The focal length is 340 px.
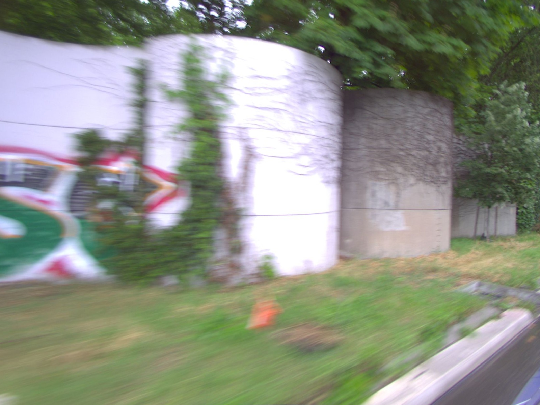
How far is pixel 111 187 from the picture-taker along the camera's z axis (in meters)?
6.41

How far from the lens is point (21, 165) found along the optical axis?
20.3ft

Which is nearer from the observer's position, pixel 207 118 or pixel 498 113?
pixel 207 118

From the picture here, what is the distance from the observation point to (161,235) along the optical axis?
5.91 meters

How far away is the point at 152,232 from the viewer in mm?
6053

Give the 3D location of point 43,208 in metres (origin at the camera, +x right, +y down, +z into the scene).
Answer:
(-4.17, 0.10, 6.38)

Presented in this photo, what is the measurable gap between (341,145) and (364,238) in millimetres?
2439

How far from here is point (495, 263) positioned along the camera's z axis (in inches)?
282

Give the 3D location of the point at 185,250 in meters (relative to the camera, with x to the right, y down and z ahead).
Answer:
(-1.45, 0.79, 5.84)

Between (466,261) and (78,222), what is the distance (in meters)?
9.49

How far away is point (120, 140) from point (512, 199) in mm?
13571

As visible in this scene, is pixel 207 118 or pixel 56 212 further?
pixel 56 212

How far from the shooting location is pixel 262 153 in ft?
19.9

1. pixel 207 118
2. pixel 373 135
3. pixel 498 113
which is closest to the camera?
pixel 207 118

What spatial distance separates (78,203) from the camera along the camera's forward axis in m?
6.49

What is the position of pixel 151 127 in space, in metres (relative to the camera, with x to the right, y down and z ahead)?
(-2.14, -1.31, 6.17)

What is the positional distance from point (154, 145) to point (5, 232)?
2.97m

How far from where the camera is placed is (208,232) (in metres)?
5.92

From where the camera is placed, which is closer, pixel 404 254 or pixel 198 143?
pixel 198 143

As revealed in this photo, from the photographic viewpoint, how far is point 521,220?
1373cm

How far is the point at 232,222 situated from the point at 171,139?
67.2 inches

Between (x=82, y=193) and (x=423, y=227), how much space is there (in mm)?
7966

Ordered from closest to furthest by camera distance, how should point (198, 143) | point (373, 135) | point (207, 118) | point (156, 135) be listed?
1. point (198, 143)
2. point (207, 118)
3. point (156, 135)
4. point (373, 135)
